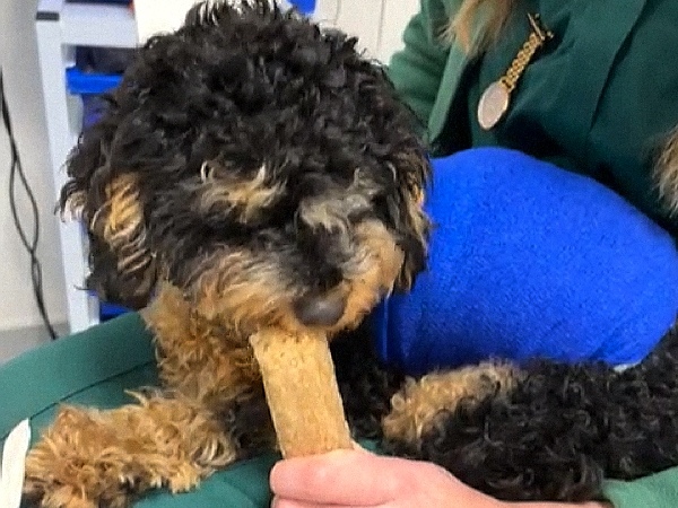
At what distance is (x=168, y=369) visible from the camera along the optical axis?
3.36 ft

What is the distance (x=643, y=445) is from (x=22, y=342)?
1.52 metres

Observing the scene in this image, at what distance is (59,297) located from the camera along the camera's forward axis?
215cm

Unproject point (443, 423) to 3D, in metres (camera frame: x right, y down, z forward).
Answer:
(0.08, 0.13, 0.89)

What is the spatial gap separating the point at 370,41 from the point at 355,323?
129 cm

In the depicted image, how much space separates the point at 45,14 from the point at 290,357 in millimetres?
926

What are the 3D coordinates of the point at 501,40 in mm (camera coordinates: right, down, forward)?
(157, -207, 1121)

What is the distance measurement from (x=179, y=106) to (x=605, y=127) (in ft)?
1.28

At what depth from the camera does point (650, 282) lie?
0.90m

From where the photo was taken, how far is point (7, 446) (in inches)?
36.2

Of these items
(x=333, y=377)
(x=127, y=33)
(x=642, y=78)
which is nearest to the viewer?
(x=333, y=377)

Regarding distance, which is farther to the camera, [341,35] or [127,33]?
[127,33]

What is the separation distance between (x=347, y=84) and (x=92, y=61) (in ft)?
2.85

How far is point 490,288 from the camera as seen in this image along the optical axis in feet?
2.95

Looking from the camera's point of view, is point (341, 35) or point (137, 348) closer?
point (341, 35)

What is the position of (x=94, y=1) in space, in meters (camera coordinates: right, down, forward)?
(-0.34, -0.35, 1.61)

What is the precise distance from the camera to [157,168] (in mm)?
785

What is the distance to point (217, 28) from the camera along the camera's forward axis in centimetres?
86

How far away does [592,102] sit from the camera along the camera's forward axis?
993mm

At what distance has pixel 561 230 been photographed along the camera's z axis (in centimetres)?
90

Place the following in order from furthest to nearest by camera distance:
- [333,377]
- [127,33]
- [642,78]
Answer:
[127,33]
[642,78]
[333,377]

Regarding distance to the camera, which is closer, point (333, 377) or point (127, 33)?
point (333, 377)

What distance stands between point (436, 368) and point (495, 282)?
0.10 metres
